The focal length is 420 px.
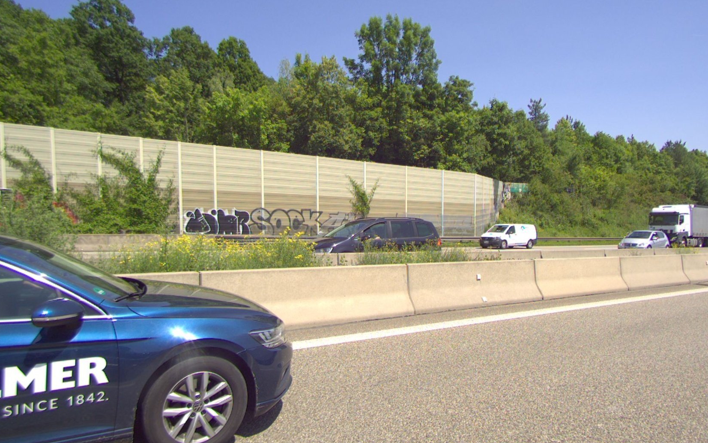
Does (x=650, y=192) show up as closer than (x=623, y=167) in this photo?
Yes

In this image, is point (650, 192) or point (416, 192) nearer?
point (416, 192)

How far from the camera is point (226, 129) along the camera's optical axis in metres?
37.9

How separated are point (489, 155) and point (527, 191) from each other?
14528 mm

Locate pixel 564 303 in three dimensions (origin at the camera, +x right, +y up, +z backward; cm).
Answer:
(413, -155, -840)

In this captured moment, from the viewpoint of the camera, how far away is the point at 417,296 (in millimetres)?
7332

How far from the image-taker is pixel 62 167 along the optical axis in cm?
2089

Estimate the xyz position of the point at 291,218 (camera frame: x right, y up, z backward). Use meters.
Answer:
(-4.17, 0.17, -27.94)

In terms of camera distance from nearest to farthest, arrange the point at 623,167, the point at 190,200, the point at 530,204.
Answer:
the point at 190,200, the point at 530,204, the point at 623,167

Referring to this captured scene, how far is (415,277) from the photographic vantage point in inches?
293

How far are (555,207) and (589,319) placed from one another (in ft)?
170

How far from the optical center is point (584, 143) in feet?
236

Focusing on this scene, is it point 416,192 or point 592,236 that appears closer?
point 416,192

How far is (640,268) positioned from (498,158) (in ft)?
122

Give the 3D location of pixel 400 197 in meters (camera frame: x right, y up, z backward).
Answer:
(3.63, 1.81, -33.25)

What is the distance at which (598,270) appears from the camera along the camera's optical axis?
10.7 metres

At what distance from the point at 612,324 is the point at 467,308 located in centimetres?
220

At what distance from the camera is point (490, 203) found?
1855 inches

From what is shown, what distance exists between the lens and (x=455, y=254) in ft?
30.0

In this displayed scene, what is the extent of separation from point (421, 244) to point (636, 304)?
4.33 meters

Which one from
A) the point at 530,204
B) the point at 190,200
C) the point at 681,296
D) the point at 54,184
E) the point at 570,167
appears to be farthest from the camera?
the point at 570,167

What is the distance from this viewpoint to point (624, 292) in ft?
33.0

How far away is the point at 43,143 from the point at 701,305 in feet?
84.7
